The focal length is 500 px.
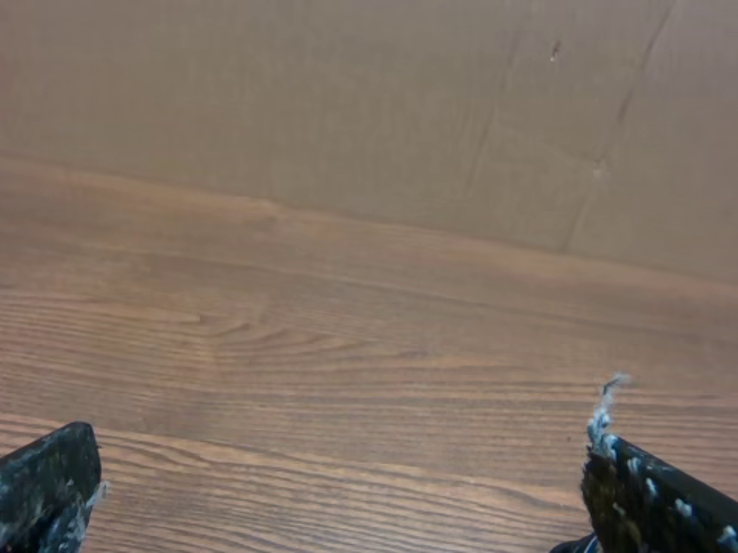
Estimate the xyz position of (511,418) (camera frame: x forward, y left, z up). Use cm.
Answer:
(35.9, -10.1, -10.1)

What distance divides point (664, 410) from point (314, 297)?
299 mm

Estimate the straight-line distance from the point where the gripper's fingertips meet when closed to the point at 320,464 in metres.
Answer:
0.212

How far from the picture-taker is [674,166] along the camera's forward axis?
23.63 inches

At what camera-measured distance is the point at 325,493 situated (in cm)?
27.6

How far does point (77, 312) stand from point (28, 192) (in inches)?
9.06

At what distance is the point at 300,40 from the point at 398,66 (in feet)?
0.353

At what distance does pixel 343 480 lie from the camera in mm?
286

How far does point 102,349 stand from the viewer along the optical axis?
1.094 ft

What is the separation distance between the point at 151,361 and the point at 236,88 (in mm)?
335

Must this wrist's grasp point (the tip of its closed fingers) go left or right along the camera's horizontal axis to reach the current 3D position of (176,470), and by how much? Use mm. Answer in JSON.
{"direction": "left", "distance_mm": 101}

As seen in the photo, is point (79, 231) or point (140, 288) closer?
point (140, 288)

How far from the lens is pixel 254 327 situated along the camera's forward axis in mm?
387

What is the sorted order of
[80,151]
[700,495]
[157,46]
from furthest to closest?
[80,151]
[157,46]
[700,495]

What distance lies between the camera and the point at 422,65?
537 millimetres

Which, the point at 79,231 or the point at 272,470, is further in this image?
the point at 79,231

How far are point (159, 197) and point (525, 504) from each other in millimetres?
474

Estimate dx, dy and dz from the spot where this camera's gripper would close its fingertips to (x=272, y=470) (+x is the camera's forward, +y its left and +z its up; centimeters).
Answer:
(18.6, 5.0, -7.7)

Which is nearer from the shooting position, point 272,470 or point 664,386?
point 272,470

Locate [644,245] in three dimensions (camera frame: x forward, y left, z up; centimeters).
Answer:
(64.8, -35.1, 4.0)

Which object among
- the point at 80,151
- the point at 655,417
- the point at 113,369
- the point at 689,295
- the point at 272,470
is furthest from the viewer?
the point at 689,295

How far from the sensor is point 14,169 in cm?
54.2

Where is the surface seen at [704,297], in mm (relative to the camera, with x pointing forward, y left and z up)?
(606, -399, -25)

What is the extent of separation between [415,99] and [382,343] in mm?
294

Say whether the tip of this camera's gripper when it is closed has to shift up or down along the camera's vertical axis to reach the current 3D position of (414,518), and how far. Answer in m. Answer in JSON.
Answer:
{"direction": "down", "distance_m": 0.099}

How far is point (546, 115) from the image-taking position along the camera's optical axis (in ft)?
1.861

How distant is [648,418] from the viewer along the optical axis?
0.390 meters
